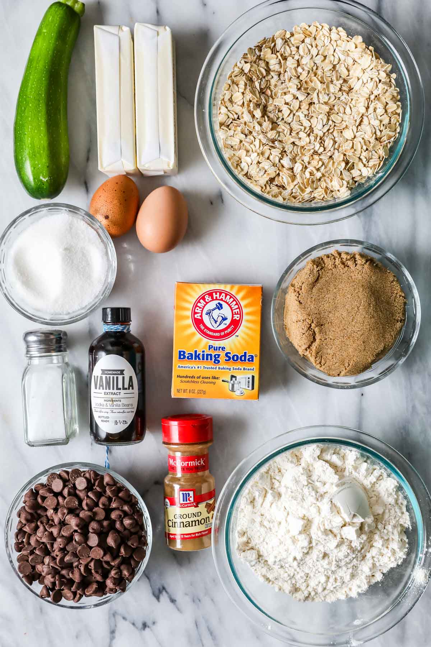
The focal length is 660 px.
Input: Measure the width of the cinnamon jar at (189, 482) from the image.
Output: 4cm
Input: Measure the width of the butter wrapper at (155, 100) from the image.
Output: 3cm
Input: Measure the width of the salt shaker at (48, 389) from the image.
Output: 4cm
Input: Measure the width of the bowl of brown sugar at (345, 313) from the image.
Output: 12cm
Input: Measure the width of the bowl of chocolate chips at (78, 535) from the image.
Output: 12cm
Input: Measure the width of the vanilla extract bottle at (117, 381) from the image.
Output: 4cm
